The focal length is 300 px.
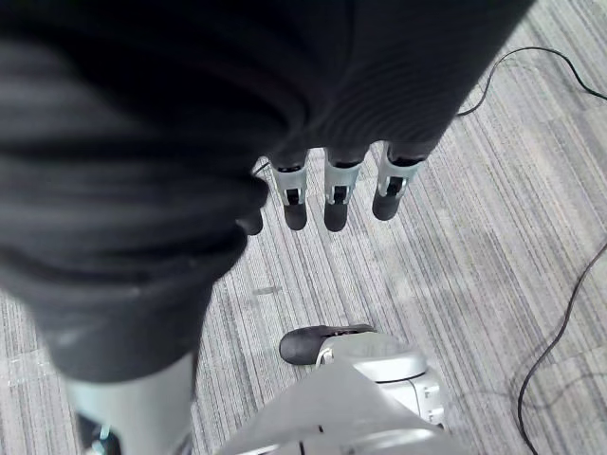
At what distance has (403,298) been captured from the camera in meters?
0.58

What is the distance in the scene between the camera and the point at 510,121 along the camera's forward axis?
2.101 feet

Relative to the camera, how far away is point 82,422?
0.11 m

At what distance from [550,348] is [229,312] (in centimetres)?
60.1

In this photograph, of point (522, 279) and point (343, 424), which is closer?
point (343, 424)

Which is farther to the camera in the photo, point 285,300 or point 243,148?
point 285,300

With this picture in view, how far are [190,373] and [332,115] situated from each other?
0.10 metres

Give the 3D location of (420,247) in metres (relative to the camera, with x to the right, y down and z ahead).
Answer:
(0.264, 0.010, 0.595)

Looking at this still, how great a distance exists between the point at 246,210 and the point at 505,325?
65.6cm

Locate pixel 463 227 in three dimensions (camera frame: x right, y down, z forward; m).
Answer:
(0.350, -0.030, 0.598)

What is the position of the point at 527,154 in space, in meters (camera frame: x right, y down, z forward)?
(0.499, -0.184, 0.623)

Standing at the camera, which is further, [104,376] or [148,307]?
[104,376]

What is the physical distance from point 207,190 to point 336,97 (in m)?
0.04

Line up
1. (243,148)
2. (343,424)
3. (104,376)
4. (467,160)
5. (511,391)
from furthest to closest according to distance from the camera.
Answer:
(467,160) > (511,391) > (343,424) > (104,376) > (243,148)

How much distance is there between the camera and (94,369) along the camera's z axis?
0.09m

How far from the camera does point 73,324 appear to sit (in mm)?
71

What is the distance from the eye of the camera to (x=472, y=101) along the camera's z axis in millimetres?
653

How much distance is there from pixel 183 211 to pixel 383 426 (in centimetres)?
19.8

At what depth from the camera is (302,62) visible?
0.06m

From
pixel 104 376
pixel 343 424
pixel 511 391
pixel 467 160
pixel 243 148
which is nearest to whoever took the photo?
pixel 243 148

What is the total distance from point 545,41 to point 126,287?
1.00 metres

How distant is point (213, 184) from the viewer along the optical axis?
0.06 m

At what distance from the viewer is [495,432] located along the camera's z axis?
529 mm
